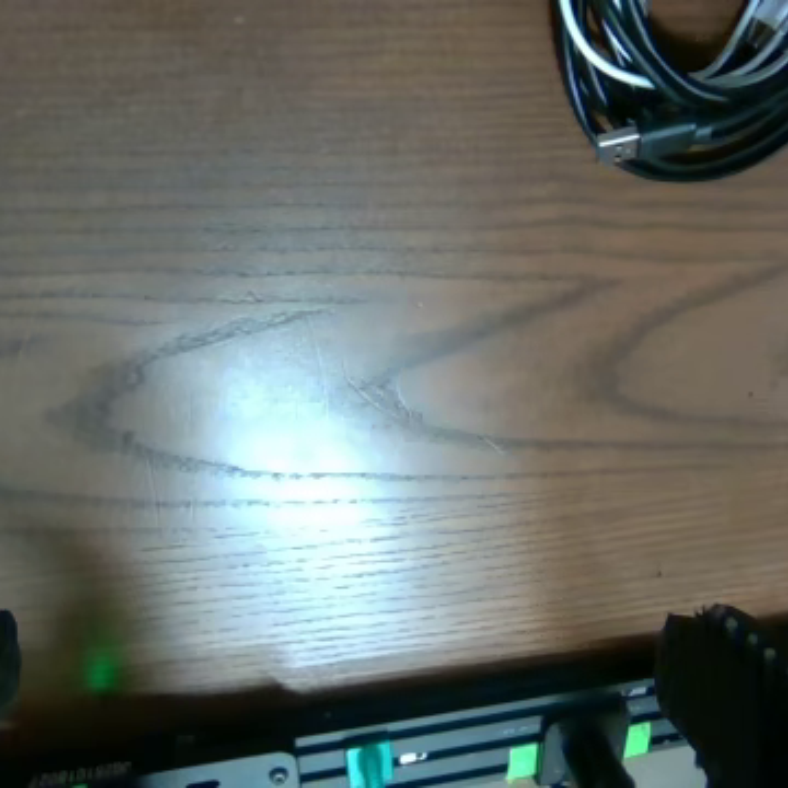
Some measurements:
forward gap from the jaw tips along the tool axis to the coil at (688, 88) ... 0.18 m
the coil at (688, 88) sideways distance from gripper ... 0.11 m right
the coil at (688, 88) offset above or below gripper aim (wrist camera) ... 0.06 m up
